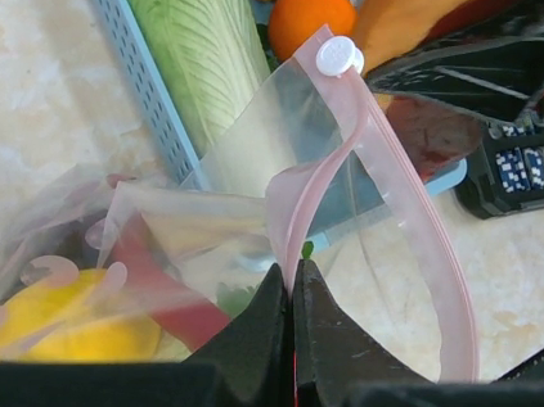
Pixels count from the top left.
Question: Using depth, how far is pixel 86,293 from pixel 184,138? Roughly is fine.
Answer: Around 13 cm.

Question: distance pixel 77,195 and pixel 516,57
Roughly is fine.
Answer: Around 30 cm.

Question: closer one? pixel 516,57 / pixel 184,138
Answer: Pixel 516,57.

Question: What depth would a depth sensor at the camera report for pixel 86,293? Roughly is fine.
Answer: Around 26 cm.

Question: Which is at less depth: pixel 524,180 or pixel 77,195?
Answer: Pixel 77,195.

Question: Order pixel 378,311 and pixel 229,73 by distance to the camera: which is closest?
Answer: Pixel 229,73.

